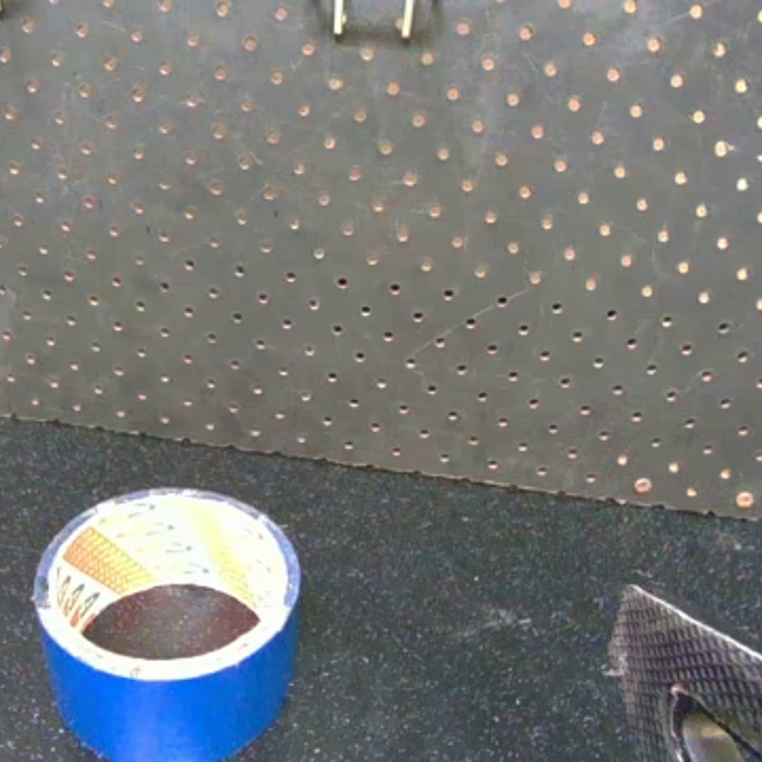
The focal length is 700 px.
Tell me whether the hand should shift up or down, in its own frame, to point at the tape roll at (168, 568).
down
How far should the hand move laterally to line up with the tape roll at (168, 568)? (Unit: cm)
left 6
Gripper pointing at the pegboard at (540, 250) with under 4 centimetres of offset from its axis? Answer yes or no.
No
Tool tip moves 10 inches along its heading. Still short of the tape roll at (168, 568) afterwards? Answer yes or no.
No
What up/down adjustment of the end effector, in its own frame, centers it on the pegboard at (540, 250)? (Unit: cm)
down 2
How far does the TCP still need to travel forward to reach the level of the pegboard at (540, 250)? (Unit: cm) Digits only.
24
